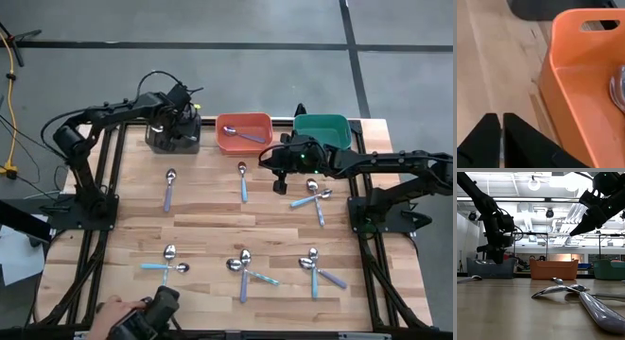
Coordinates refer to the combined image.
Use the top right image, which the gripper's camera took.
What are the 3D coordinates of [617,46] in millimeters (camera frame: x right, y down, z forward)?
(80, -42, 350)

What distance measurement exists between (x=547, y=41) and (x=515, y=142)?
297mm

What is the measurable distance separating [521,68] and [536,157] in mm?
263

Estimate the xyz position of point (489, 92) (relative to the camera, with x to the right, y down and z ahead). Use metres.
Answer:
(-0.052, 0.008, 0.299)

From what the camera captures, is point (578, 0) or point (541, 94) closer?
point (541, 94)

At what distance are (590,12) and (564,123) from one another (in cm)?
10.8

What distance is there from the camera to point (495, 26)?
0.36 metres

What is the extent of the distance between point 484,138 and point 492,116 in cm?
2.0

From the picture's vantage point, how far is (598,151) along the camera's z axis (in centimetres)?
30.2

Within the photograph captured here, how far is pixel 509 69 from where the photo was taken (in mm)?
325

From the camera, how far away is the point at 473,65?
0.31 m

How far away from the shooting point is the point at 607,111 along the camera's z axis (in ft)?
1.10

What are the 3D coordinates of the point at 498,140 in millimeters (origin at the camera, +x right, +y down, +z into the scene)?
(-12, 15, 81)

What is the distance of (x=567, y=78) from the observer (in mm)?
343

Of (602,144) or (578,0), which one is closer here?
(602,144)

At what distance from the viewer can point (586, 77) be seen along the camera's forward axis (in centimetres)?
35.4

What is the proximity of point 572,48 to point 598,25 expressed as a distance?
36 millimetres

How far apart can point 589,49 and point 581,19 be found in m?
0.05

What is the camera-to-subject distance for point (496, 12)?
0.37 metres

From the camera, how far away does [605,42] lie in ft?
1.12
